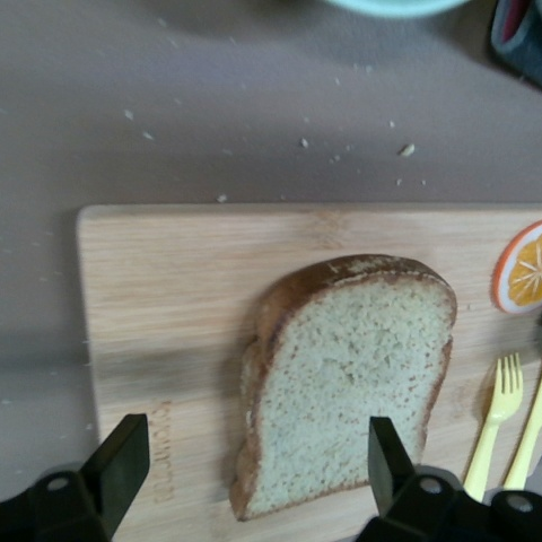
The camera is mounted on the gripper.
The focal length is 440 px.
Operator check: the wooden cutting board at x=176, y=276 left or right of TCP?
Answer: left
Is the slice at x=351, y=347 positioned to the left or right of the gripper in this frame?
Answer: right
What vertical offset, in the gripper frame, lies between the slice at x=351, y=347 and the gripper's approach axis?
Answer: up: 0.020 m
Looking down the gripper's axis, how far ahead of the tips is the slice at x=351, y=347?
Answer: 0.044 m
Forward distance along the tool axis, fingertips to the wooden cutting board?
Answer: 0.017 m
In the gripper frame, how far must I translate up or down so I'm aligned with the wooden cutting board?
Answer: up: 0.057 m
